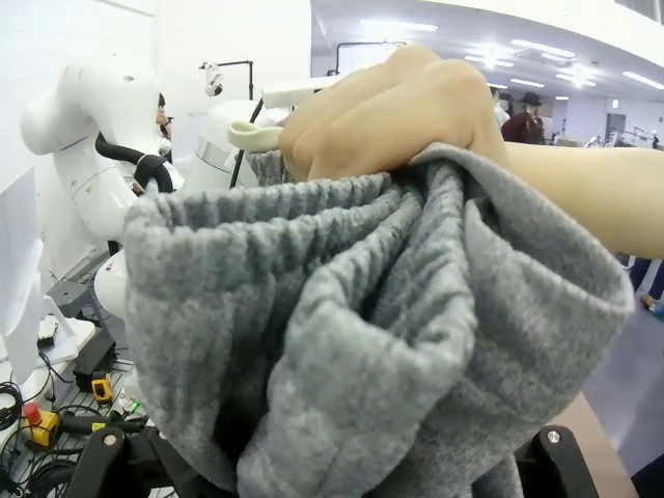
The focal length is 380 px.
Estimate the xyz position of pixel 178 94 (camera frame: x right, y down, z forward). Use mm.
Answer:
(-1655, -1788, 3571)

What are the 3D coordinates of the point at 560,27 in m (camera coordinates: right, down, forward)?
(2.638, -2.683, 3.153)

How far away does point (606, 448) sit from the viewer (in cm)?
45.9

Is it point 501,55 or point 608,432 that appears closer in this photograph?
point 608,432

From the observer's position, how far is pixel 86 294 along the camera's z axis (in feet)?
6.240

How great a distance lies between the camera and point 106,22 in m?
2.564

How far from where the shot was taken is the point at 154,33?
3.336 meters

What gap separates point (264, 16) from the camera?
329.6 cm

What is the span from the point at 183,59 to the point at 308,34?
4.492 feet

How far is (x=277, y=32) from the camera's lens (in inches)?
133.46

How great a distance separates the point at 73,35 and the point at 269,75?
204.9 cm

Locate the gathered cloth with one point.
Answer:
(353, 311)

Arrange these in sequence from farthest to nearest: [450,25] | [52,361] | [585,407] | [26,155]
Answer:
[450,25] > [26,155] > [52,361] > [585,407]

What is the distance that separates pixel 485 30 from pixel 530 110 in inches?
63.11

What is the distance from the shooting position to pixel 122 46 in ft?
9.522

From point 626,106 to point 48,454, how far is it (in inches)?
309.24

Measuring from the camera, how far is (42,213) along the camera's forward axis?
236.0cm

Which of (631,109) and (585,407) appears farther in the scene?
(631,109)
